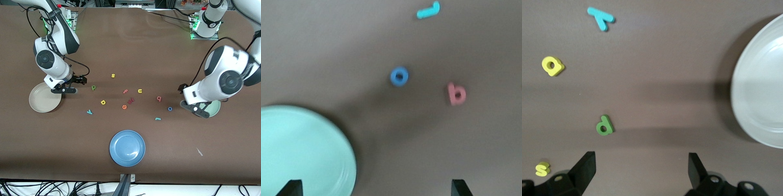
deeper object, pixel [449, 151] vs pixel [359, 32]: Pixel [449, 151].
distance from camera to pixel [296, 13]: 0.325 m.
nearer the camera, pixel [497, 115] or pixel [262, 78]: Pixel [262, 78].
